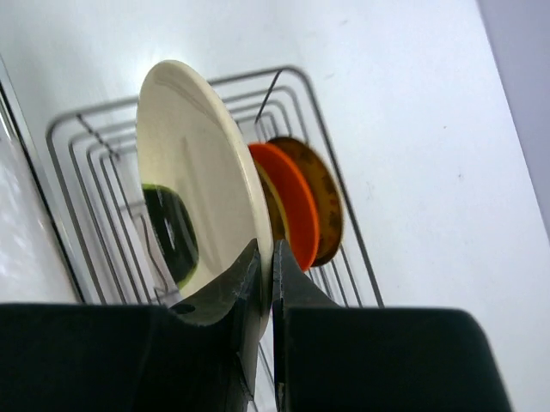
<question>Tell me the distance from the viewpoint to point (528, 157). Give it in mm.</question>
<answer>579 mm</answer>
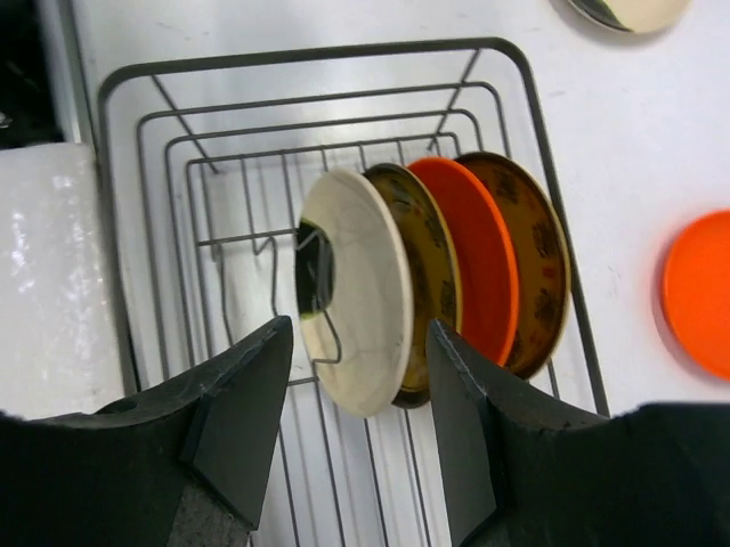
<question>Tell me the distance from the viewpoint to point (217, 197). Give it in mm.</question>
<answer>345 mm</answer>
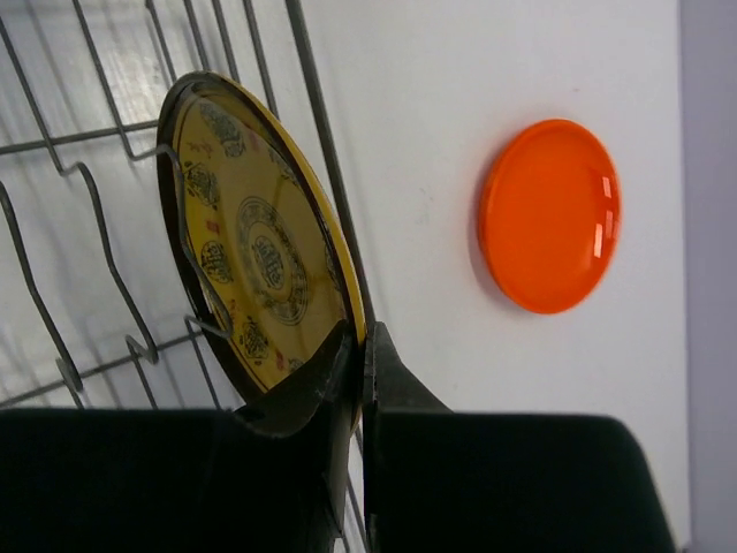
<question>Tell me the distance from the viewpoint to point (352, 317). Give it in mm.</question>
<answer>128 mm</answer>
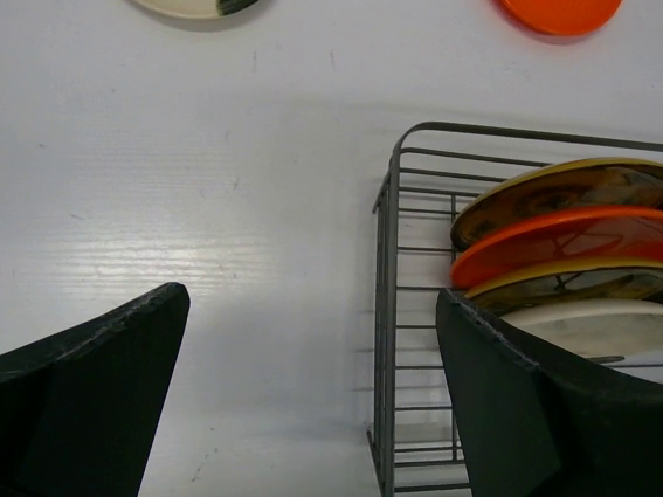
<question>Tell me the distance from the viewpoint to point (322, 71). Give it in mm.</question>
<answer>375 mm</answer>
